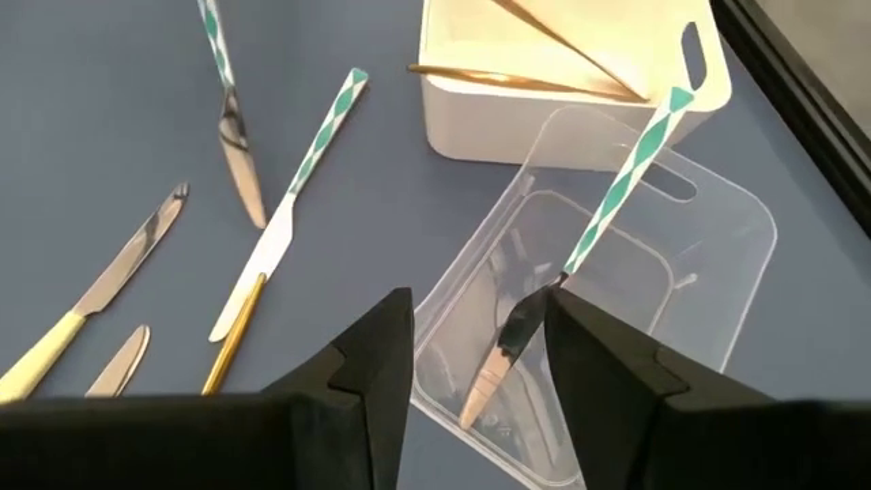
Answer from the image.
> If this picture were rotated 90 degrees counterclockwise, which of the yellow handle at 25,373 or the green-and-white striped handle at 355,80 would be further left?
the green-and-white striped handle
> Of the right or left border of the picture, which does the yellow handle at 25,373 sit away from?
right
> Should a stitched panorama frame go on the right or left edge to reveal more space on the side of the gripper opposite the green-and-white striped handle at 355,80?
right
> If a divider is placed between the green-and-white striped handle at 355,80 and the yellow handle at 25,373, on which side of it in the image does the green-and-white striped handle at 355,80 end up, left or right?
right
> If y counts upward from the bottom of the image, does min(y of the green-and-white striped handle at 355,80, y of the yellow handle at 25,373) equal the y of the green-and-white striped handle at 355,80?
no
